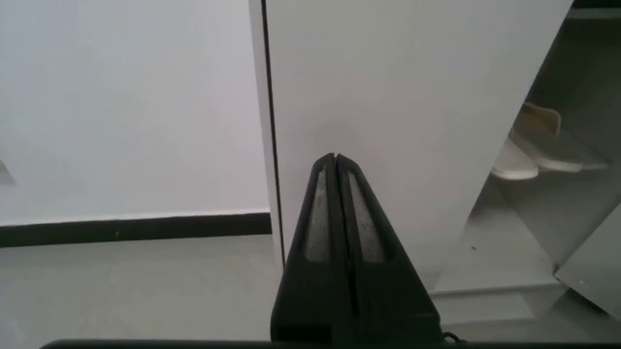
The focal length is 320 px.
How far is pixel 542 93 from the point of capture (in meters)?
0.579

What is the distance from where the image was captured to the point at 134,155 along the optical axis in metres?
0.614

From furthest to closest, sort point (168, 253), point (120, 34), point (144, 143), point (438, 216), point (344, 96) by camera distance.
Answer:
point (168, 253) > point (144, 143) > point (120, 34) > point (438, 216) > point (344, 96)

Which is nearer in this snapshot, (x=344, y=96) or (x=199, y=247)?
(x=344, y=96)

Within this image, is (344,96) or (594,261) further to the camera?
(594,261)

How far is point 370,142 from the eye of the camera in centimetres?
30.1

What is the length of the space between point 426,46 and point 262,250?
591 millimetres

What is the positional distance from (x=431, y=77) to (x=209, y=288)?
0.602m

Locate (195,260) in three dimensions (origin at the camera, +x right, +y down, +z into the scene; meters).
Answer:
(-0.256, 0.185, 0.713)

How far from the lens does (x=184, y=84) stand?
532mm

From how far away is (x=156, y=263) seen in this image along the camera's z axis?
0.707m

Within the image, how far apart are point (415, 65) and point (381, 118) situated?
0.171 ft

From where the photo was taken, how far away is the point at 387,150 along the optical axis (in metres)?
0.310

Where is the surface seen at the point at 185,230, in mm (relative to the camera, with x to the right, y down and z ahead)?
(-287, 121, 735)

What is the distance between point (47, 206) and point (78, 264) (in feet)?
0.472

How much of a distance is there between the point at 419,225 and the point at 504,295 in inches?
16.37

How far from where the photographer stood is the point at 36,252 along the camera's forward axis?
72.9 centimetres

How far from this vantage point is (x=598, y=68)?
47.3cm

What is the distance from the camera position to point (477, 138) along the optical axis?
0.315 m

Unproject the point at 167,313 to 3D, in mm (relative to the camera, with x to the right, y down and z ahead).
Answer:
(-284, 271, 631)

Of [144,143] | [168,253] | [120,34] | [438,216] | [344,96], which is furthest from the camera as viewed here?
[168,253]

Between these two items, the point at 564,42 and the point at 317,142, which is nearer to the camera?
the point at 317,142

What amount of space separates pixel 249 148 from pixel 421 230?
1.186ft
